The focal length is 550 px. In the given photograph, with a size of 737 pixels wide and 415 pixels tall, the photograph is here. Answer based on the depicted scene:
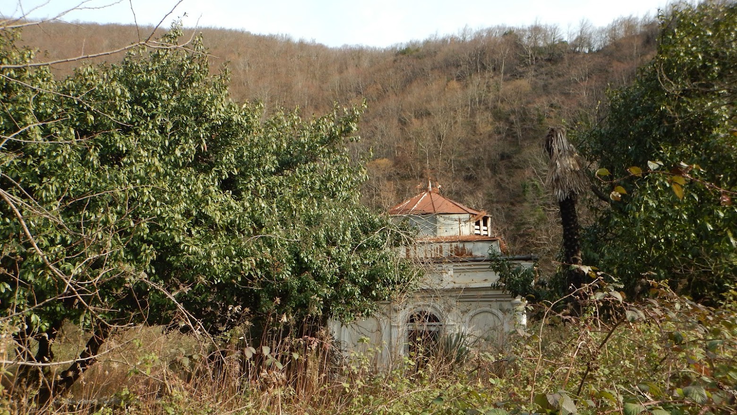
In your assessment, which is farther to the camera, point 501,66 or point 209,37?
point 501,66

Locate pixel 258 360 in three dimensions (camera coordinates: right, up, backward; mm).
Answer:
(-1233, -1714, -6148)

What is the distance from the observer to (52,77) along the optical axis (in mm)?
8758

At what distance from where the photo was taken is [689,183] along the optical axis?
335 inches

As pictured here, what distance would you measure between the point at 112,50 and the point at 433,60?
6074 centimetres

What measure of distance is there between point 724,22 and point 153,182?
1041 cm

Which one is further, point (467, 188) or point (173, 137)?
point (467, 188)

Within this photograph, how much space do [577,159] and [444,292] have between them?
426cm

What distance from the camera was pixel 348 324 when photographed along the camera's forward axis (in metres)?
11.9

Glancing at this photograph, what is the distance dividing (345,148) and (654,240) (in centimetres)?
609

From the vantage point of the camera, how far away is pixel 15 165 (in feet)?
25.4

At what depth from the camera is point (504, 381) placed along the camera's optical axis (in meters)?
4.34

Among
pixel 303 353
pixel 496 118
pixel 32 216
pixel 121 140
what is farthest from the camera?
pixel 496 118

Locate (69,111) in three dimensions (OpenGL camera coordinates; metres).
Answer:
(-4.71, 1.52, -8.67)

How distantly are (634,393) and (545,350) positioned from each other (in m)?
1.86

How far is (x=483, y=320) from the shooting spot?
14562mm

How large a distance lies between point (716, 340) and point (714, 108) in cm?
726

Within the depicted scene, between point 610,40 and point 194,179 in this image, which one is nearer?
point 194,179

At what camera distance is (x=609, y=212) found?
11594 millimetres

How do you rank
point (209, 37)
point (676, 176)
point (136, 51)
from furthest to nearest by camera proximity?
point (209, 37) → point (136, 51) → point (676, 176)

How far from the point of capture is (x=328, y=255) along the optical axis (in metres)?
9.94

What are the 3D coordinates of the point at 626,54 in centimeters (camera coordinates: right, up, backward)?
(2221, 1315, -4731)

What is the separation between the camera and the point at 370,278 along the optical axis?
10.5 meters
